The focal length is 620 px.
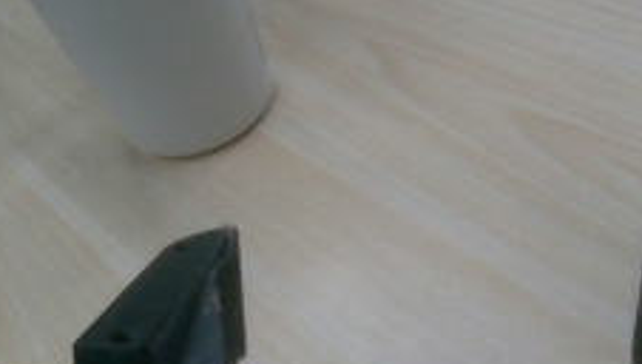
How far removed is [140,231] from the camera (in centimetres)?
24.7

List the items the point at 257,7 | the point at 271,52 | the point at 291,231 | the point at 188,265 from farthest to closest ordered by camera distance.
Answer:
the point at 257,7
the point at 271,52
the point at 291,231
the point at 188,265

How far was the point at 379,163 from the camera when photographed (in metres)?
0.239

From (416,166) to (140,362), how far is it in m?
0.177

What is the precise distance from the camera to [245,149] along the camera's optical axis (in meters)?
0.264

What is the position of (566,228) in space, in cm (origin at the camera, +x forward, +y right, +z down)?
(19.8, 8.2, 1.5)

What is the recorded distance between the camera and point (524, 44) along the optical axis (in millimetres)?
266

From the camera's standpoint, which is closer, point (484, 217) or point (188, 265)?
point (188, 265)

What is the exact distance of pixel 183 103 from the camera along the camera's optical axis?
24.5 cm

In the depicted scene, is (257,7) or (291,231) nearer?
(291,231)

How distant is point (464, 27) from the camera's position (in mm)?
285

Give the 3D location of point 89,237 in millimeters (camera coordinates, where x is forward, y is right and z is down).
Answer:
(251, -90, 22)

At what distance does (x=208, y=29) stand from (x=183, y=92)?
26 millimetres

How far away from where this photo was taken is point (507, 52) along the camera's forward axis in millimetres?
265

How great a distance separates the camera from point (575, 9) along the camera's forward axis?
0.274 m

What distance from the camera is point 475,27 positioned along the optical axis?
28.3cm

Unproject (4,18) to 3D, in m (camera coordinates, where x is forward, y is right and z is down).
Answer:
(0.395, -0.187, -0.097)

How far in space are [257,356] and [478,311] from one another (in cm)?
7.1

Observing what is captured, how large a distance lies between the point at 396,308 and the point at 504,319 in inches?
1.35

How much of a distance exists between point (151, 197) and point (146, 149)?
2.3 cm

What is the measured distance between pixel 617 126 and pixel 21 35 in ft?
1.070

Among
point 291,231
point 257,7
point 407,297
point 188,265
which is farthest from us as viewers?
point 257,7

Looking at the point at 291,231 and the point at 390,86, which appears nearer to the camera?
the point at 291,231
